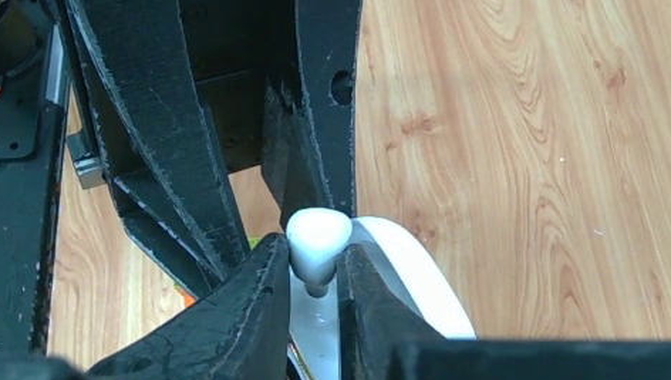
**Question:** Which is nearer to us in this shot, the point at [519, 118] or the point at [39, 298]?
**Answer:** point at [39, 298]

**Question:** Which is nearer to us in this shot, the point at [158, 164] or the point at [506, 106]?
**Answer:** point at [158, 164]

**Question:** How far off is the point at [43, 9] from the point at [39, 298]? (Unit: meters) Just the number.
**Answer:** 0.245

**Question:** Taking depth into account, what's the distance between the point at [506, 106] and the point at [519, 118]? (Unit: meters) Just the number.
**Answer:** 0.015

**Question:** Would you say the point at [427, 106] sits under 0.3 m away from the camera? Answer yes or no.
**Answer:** No.

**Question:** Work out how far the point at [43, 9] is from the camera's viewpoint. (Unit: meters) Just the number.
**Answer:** 0.513

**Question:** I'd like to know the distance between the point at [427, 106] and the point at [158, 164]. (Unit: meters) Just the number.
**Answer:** 0.388

